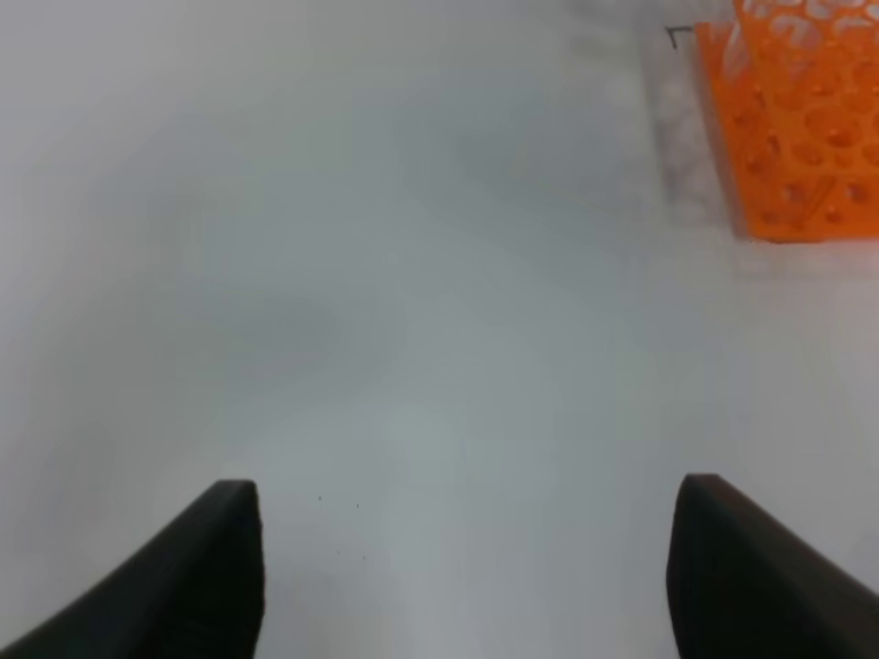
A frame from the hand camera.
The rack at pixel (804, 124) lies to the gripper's right.
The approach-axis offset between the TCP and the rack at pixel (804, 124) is 31.4 centimeters.
